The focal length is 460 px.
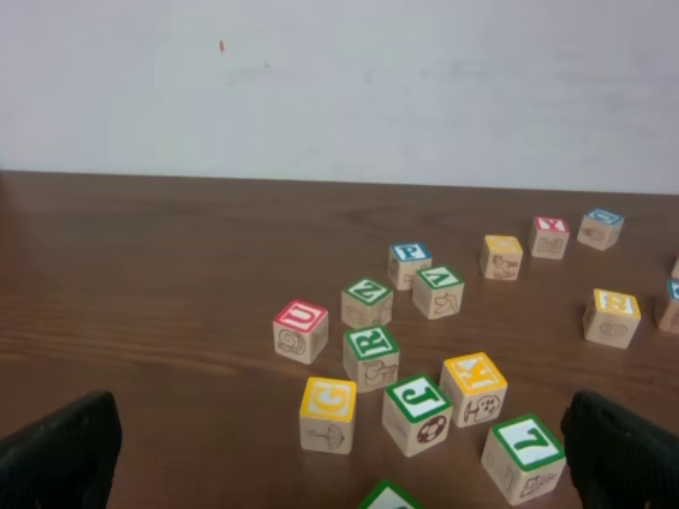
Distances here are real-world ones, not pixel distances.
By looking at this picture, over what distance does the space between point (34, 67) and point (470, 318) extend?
0.61 metres

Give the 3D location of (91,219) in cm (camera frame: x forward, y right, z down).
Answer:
(52.3, -28.5, -4.0)

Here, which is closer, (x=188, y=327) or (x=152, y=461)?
(x=152, y=461)

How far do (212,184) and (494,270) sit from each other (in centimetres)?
38.1

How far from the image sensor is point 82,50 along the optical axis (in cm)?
56.4

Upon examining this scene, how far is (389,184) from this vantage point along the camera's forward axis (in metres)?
0.62

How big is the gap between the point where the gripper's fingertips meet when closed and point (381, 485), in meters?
0.15

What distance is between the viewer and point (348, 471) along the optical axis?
26.0 centimetres

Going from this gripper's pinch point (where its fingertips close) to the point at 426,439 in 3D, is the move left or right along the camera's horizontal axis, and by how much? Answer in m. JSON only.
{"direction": "right", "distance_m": 0.052}

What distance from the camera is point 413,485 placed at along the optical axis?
9.96 inches

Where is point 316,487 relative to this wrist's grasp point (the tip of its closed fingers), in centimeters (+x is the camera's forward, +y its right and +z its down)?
(15.7, -1.2, 9.4)

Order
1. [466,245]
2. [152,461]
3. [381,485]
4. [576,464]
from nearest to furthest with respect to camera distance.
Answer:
[576,464]
[381,485]
[152,461]
[466,245]

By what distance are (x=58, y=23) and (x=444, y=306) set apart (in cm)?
56.2

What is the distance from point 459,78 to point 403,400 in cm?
41.6

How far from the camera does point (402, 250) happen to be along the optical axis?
40.8 cm

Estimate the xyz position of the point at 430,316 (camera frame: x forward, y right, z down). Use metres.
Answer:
(0.372, 0.073, 0.050)

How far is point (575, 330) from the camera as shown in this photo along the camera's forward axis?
1.200 feet

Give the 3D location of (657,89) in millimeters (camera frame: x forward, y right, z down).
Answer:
(530, 369, -192)

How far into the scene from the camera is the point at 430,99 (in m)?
0.56

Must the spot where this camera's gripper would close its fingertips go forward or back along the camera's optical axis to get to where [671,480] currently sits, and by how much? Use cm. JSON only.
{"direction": "back", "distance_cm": 3.1}

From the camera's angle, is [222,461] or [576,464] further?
[222,461]

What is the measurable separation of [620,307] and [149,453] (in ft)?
1.11

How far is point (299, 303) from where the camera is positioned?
34.3cm

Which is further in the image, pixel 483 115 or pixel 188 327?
pixel 483 115

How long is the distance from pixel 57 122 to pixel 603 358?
69.0 cm

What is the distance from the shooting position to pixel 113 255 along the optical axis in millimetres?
460

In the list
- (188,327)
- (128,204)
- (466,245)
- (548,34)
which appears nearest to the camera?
(188,327)
